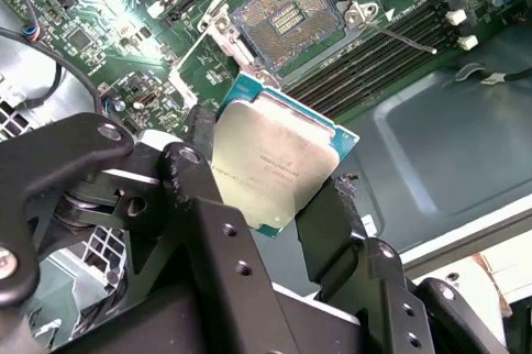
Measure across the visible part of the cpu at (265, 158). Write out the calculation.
Real size ≈ 4.1 cm
Edge pixels: (214, 130), (319, 189)
Size in pixels = √((319 − 214)² + (189 − 130)²) = 120 px
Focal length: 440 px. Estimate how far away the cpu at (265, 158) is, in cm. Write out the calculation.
Distance = focal length × real size / size in pixels = 440 × 4.1 / 120 = 15.0 cm
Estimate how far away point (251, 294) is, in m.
0.074
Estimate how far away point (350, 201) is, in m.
0.142
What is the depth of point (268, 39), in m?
0.291
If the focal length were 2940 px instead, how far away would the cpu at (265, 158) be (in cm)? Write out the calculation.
Distance = focal length × real size / size in pixels = 2940 × 4.1 / 120 = 100.4 cm
